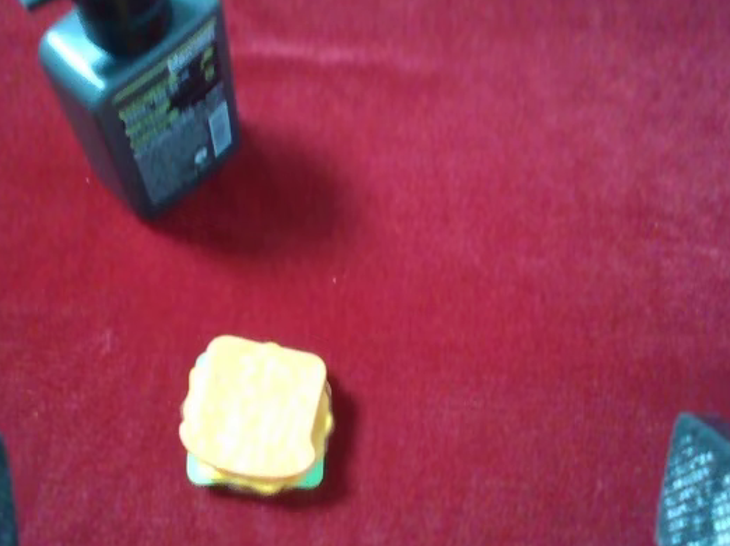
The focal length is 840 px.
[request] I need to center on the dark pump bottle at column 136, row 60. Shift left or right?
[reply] left
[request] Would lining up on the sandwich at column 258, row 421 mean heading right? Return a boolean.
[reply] False
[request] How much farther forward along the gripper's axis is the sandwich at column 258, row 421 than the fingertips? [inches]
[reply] 6.9
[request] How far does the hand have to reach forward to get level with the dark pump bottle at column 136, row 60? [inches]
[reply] 7.8
